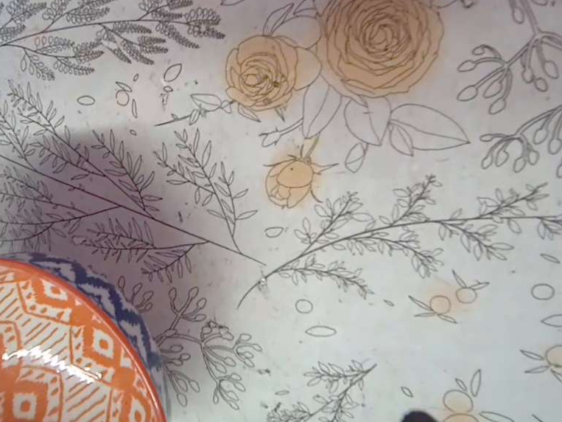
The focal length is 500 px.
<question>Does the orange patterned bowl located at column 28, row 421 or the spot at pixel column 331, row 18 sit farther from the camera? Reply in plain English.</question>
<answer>As for the orange patterned bowl located at column 28, row 421 and the spot at pixel column 331, row 18, the farther away is the orange patterned bowl located at column 28, row 421.</answer>
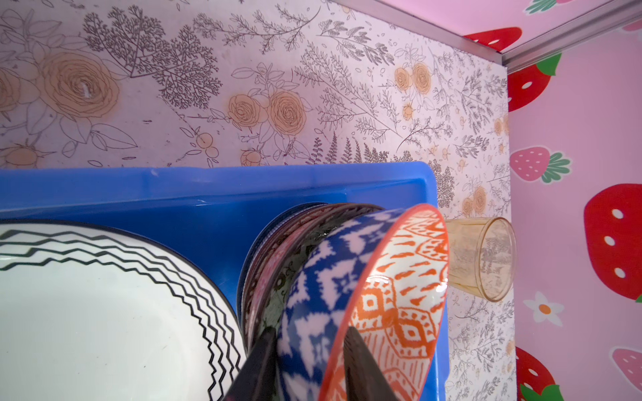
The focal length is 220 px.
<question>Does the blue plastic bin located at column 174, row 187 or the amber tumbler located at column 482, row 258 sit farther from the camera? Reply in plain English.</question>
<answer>As for the blue plastic bin located at column 174, row 187 and the amber tumbler located at column 482, row 258, the farther away is the amber tumbler.</answer>
